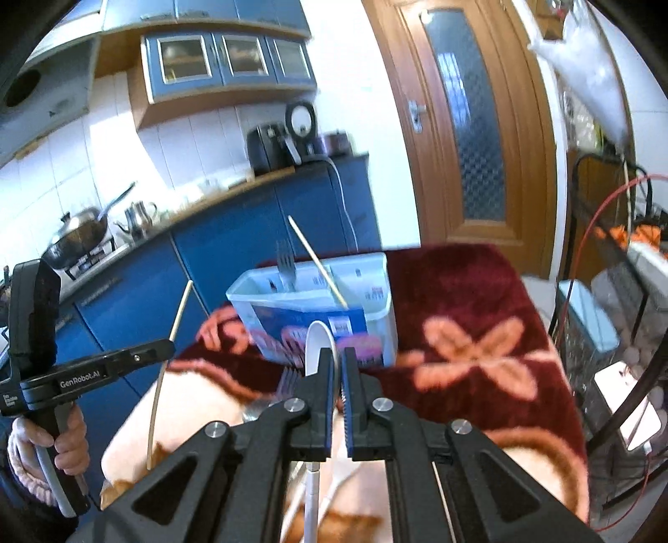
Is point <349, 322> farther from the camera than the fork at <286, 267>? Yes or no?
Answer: No
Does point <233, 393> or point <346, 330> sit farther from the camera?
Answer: point <233, 393>
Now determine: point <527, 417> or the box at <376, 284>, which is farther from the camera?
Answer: box at <376, 284>
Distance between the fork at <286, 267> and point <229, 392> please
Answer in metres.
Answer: 0.180
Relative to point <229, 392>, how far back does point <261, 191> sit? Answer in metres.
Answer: 0.614
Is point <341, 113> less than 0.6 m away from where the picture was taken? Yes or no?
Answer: No
